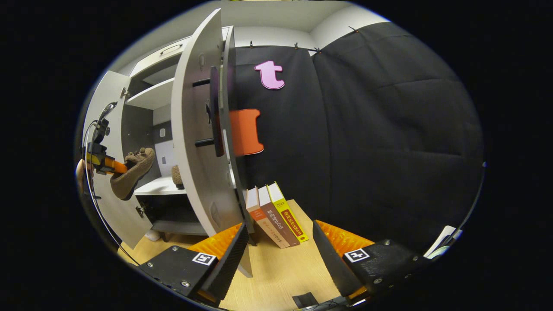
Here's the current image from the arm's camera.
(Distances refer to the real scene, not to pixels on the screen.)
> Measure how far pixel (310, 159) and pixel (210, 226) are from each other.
0.922m
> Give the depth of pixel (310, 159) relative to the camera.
1.007m
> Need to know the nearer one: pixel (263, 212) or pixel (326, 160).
Pixel (263, 212)
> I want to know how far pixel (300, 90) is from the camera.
0.925m
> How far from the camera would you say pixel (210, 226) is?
0.158m
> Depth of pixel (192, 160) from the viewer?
0.156m
